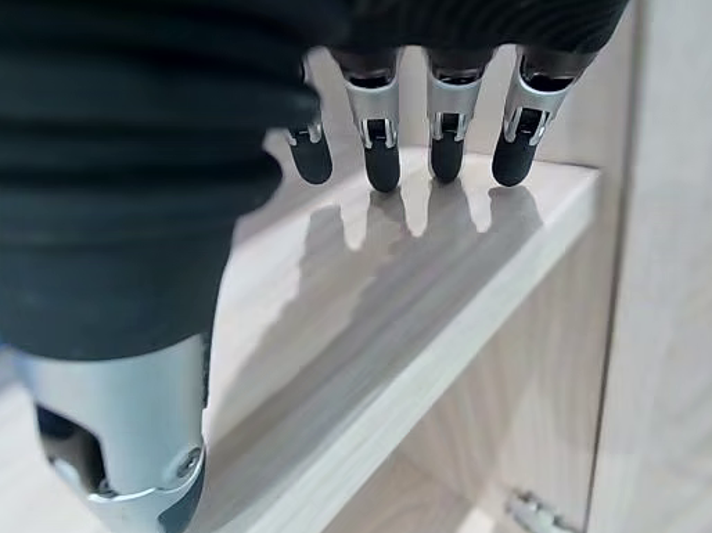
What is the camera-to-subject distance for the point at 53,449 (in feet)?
0.206

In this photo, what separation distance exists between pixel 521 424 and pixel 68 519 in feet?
0.808

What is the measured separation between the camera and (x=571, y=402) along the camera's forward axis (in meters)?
0.232

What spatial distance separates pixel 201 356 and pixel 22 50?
4.3 centimetres

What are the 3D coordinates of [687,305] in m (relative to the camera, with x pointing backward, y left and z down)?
(-0.163, -0.127, 0.015)

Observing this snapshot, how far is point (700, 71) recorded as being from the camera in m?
0.123

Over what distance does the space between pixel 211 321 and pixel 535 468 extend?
0.299m

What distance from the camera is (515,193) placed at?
0.536 feet

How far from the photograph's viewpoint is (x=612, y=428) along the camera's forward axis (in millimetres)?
225

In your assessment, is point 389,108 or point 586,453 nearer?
point 389,108

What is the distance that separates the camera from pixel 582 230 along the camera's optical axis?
0.163 metres

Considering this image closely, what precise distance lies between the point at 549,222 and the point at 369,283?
0.212ft

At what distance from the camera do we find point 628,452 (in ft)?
0.748

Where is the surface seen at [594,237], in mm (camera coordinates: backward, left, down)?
(-170, -94, -11)

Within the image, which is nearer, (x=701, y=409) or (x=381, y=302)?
(x=381, y=302)

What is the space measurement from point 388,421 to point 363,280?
0.048 metres

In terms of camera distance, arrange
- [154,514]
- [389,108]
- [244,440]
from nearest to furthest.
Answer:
[154,514] < [244,440] < [389,108]

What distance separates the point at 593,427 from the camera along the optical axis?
0.232 metres

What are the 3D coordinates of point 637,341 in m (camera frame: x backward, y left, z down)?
(-0.186, -0.122, 0.032)

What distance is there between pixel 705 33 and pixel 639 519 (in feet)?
0.881

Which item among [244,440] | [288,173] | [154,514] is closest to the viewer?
[154,514]

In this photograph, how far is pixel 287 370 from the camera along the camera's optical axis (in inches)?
4.61

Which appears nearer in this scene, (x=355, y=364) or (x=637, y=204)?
(x=355, y=364)
